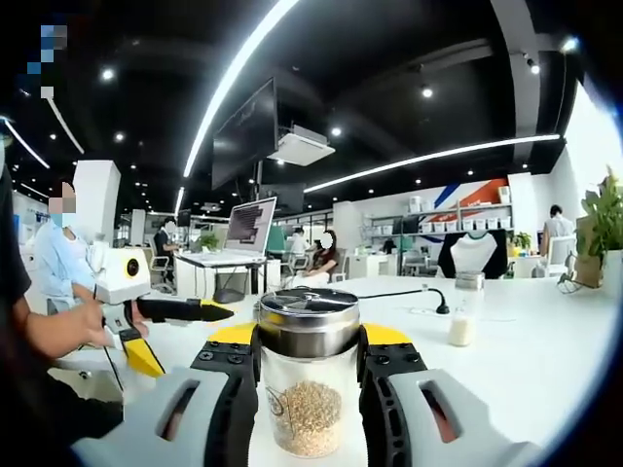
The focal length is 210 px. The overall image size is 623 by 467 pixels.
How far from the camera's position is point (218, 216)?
6076mm

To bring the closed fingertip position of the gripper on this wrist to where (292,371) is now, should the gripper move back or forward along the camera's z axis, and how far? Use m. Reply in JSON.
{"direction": "back", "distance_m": 0.045}

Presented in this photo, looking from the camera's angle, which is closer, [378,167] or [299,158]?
[299,158]

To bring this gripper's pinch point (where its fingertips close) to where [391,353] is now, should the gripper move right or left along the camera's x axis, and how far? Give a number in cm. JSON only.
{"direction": "right", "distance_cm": 2.3}

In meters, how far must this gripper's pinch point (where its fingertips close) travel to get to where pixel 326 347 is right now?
0.045

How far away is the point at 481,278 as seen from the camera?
227mm

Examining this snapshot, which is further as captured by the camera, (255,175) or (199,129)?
(199,129)

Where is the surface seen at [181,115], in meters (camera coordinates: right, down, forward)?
(-2.084, -1.915, 2.454)

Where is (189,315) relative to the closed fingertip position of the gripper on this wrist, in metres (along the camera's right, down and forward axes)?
(-0.168, 0.053, 0.091)

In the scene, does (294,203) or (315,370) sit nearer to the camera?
(315,370)

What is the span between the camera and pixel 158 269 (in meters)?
2.737

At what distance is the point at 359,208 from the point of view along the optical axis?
5.695m

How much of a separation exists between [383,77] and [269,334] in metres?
2.858

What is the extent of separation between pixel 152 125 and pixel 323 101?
3026 mm

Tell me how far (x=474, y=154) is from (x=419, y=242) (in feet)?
8.643

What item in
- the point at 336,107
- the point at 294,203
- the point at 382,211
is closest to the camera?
the point at 294,203

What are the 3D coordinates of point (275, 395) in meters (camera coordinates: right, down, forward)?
(-0.018, 0.088, 0.084)

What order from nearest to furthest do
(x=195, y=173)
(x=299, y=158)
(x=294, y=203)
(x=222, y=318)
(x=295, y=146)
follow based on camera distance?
(x=222, y=318)
(x=294, y=203)
(x=295, y=146)
(x=299, y=158)
(x=195, y=173)

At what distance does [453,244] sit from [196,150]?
12.349ft

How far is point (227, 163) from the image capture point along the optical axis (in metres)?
0.900

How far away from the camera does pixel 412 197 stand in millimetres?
4870

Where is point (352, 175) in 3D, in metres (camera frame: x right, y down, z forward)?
(0.979, -1.300, 4.475)

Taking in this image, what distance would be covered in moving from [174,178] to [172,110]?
294.8cm

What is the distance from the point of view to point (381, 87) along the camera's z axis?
2.092 m

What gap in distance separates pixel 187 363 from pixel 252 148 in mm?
737

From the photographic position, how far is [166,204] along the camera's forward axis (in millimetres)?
5795

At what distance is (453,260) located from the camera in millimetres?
960
